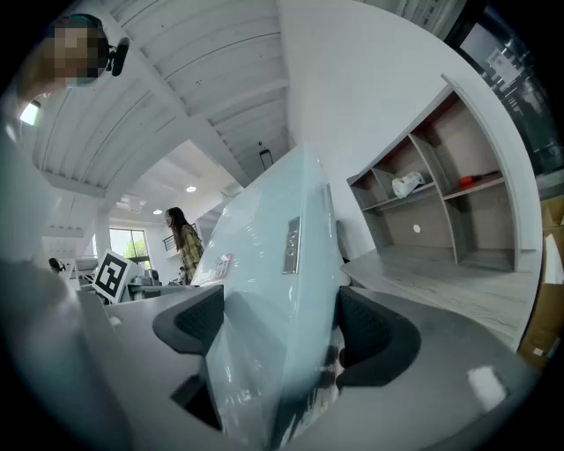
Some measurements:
From this vantage point, how far off is the spot at [209, 212]?
Answer: 3.64 m
Estimate the real-world distance between the spot at [190, 213] and the spot at [209, 212].
Answer: 2.66 m
dist the spot at [161, 195] to the spot at [398, 289]?
Answer: 7.24 m
Let me check the distance from the spot at [245, 109] to the spot at [165, 240].
Answer: 7.80 m
I'm trying to figure out how much farther back the spot at [190, 213] is than the spot at [398, 186]. Any idea?
Answer: 4.90 m
